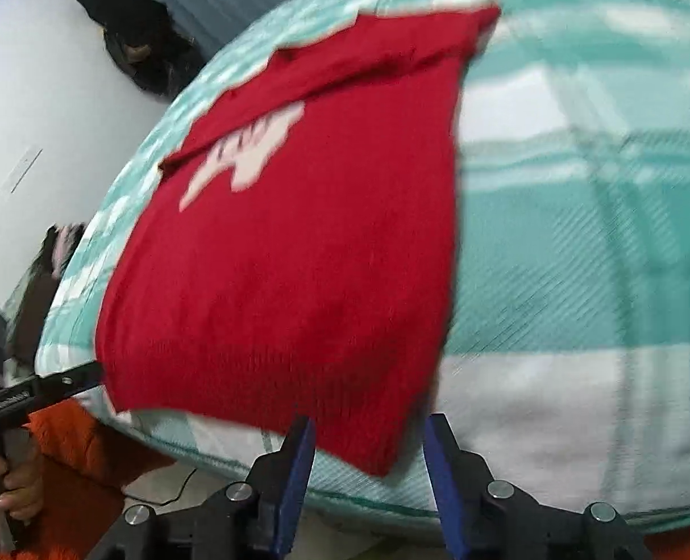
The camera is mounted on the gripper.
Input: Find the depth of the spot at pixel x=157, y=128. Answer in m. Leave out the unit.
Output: 0.802
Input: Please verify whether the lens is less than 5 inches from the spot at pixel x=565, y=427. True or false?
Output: true
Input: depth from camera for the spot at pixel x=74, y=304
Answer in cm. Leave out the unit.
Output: 39.4
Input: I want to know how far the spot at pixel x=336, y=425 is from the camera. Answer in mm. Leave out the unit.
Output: 132
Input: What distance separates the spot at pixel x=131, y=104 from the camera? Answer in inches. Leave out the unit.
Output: 76.4
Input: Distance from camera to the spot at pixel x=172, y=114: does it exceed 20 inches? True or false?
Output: true
